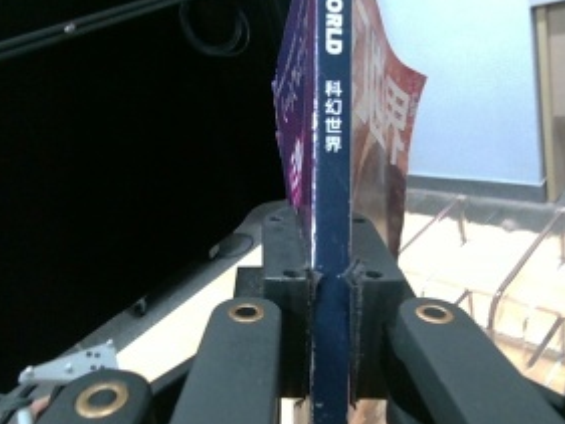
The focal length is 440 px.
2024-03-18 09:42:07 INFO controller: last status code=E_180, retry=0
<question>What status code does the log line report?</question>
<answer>The log line reports status code E_180.</answer>
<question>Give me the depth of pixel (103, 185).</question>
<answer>139 cm.</answer>
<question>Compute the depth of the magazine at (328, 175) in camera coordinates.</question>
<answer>8 cm.</answer>
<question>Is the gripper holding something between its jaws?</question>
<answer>Yes, the gripper is holding something between its jaws.</answer>
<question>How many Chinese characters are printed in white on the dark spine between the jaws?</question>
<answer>There are four Chinese characters on the spine.</answer>
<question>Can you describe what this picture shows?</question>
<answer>A dark gripper holds a magazine upright with its navy spine facing the camera, with a black area on the left and a wire rack and a pale blue surface on the right.</answer>
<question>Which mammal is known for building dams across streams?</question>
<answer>The beaver is known for building dams across streams.</answer>
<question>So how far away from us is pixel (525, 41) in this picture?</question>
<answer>136 cm.</answer>
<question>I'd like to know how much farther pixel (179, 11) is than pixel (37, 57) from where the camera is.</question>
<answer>26 cm.</answer>
